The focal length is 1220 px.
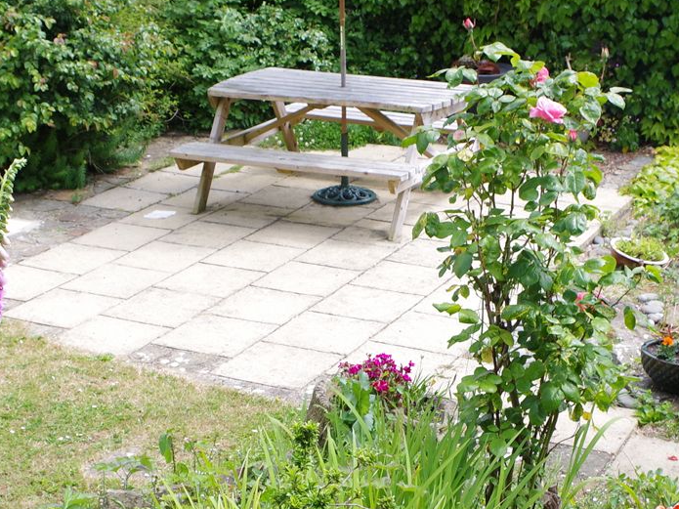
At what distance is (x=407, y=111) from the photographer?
741cm

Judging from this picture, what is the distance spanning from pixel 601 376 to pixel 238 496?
3.54 ft

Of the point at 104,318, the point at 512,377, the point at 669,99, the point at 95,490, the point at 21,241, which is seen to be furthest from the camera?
the point at 669,99

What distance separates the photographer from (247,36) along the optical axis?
9412 mm

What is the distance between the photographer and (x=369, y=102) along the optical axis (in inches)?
296

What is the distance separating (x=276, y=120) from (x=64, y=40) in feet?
5.16

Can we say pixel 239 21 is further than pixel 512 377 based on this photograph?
Yes

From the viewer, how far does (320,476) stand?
2976 millimetres

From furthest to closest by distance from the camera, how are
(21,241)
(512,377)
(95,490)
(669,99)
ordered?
(669,99), (21,241), (95,490), (512,377)

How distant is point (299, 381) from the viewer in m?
5.24

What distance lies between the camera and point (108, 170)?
8.69 metres

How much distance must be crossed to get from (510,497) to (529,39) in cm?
692

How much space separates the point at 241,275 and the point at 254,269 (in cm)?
12

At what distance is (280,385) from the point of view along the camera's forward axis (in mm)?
5200

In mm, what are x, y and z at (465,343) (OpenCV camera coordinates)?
(587, 414, 5663)

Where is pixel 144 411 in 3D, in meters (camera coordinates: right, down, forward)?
(-0.79, 0.64, 4.92)

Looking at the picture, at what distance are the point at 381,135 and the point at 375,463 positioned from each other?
6644 millimetres

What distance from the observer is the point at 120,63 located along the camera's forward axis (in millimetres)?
8027

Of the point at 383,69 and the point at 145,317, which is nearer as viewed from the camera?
the point at 145,317

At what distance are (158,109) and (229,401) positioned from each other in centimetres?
465

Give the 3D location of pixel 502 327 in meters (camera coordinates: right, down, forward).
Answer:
(0.48, 0.21, 3.55)

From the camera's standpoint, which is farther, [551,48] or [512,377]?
[551,48]

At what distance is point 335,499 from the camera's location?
2835 mm
